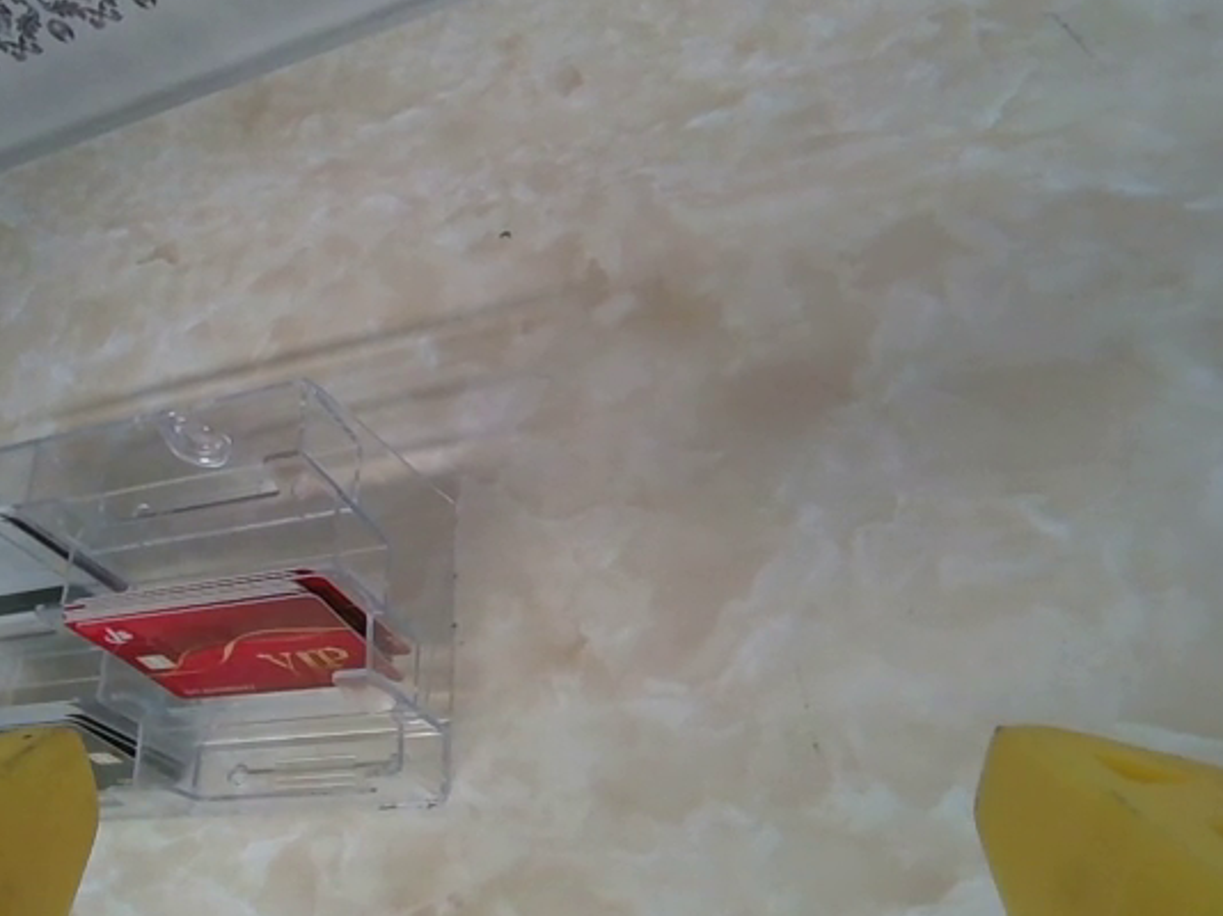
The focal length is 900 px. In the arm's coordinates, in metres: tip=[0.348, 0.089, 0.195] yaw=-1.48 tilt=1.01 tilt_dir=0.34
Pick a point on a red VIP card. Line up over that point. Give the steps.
Red VIP card: at (259, 644)
Going straight down, the gripper lands at: (785, 870)
Gap right in the image ≈ -0.137 m
Gap up in the image ≈ 0.062 m
Image right, in the arm's axes = (cos(yaw), sin(yaw)) = (cos(-1.48), sin(-1.48)) = (0.091, -0.996)
Image up, in the arm's axes = (-sin(yaw), cos(yaw)) = (0.996, 0.091)
Move = gap right · image right + gap up · image up = -0.137 · (0.091, -0.996) + 0.062 · (0.996, 0.091) = (0.049, 0.142) m
Target = tip + move = (0.348, 0.089) + (0.049, 0.142) = (0.397, 0.231) m
Length of the move = √(0.049² + 0.142²) = 0.150 m
Lined up before moving (within 0.02 m)? 0.150 ≥ 0.02, so no
